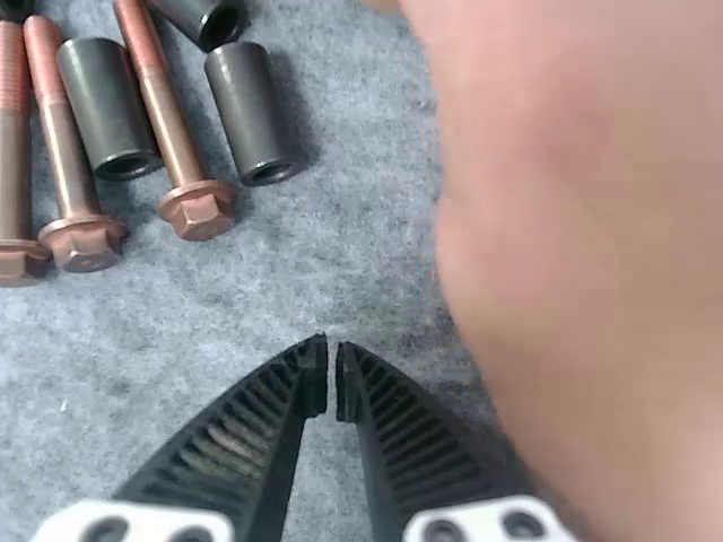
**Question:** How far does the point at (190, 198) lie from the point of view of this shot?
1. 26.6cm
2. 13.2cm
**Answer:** 2

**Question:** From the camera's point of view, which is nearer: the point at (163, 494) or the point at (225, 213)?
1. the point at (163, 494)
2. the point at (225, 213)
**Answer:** 1

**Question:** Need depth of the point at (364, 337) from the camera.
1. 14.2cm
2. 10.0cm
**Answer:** 1

